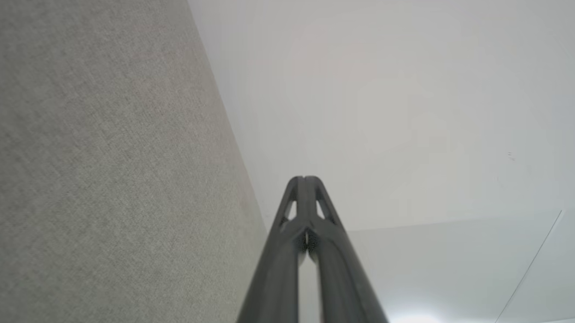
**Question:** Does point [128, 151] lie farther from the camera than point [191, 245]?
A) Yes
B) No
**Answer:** B

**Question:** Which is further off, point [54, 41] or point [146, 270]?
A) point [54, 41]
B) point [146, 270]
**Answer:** B

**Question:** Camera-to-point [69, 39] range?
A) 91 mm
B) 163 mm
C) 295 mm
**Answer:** B

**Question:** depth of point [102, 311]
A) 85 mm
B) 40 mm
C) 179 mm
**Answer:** C

